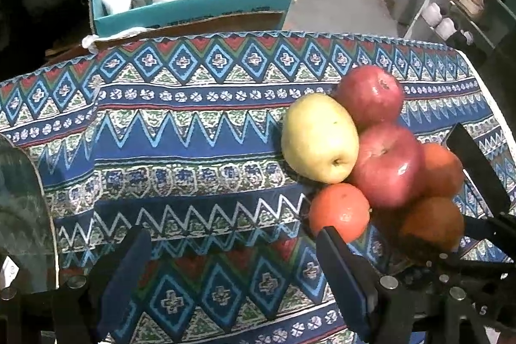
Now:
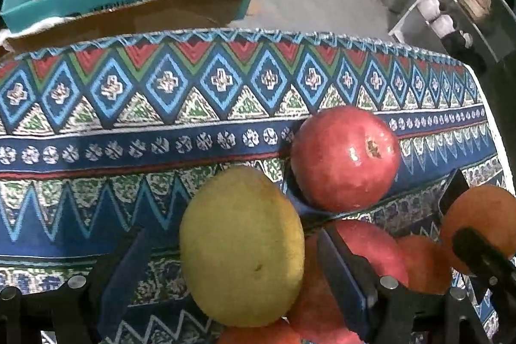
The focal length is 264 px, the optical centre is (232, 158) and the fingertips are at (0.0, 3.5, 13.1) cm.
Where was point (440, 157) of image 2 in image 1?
[442, 115]
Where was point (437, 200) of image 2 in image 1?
[444, 141]
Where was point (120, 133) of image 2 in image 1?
[228, 86]
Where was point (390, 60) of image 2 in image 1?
[392, 47]
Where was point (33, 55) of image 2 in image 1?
[155, 39]
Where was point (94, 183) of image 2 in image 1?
[215, 113]
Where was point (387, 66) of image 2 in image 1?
[390, 51]
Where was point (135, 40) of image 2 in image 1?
[229, 35]
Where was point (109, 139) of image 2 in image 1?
[222, 90]
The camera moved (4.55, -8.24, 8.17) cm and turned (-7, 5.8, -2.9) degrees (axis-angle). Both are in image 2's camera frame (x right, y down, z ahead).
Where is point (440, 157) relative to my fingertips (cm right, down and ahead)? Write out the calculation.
In image 1: (442, 115)
Lens distortion: too large to triangulate
Estimated depth ≈ 22.0 cm
Right of the camera ≈ 22.7 cm
Down from the camera ≈ -0.1 cm
From the fingertips = (right, down, depth) − fingertips = (22.7, -0.1, 22.0) − (0.0, 3.5, 13.1) = (22.7, -3.6, 8.9) cm
Between the fingers? no
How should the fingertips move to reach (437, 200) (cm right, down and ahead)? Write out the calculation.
In image 1: (444, 141)
Lens distortion: too large to triangulate
Estimated depth ≈ 20.4 cm
Right of the camera ≈ 20.8 cm
Down from the camera ≈ 4.2 cm
From the fingertips = (right, down, depth) − fingertips = (20.8, 4.2, 20.4) − (0.0, 3.5, 13.1) = (20.8, 0.7, 7.3) cm
Between the fingers? no
